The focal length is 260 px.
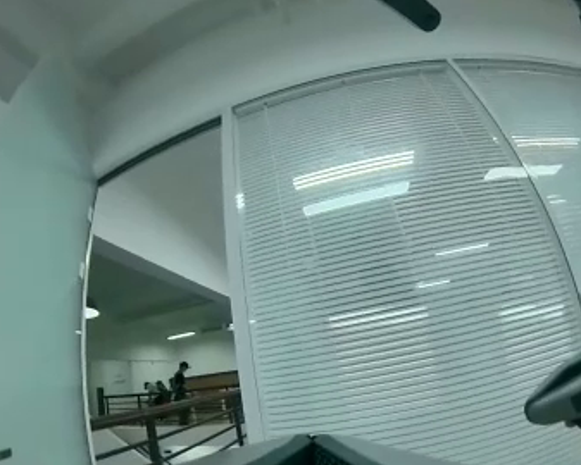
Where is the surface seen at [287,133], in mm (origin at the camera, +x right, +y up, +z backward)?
(-15, 416, -1099)

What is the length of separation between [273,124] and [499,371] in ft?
4.051

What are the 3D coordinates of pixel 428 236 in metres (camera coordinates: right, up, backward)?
(0.436, 0.001, -0.776)

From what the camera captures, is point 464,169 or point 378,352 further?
point 464,169

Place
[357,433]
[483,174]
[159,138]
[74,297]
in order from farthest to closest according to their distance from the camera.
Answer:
1. [159,138]
2. [74,297]
3. [483,174]
4. [357,433]

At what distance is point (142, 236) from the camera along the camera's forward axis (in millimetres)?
2100

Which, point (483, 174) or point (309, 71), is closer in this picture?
point (483, 174)

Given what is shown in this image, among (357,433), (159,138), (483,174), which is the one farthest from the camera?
(159,138)

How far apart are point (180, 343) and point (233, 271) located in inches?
142.21

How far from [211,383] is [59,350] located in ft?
10.299

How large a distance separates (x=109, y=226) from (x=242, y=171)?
1349 mm

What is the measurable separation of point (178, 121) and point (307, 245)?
95.9cm

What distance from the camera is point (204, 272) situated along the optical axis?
292.0cm

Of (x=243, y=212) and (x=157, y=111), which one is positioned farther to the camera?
(x=157, y=111)

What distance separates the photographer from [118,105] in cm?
162.6

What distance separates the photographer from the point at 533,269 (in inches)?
25.54

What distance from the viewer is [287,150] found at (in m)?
1.056

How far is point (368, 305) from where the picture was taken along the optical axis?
726mm

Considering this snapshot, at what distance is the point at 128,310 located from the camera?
371.7cm

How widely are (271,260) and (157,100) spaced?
128.7cm

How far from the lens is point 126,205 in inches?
79.47

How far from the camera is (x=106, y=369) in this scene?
331.9cm

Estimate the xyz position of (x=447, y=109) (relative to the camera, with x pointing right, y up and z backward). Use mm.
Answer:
(633, 541, -983)
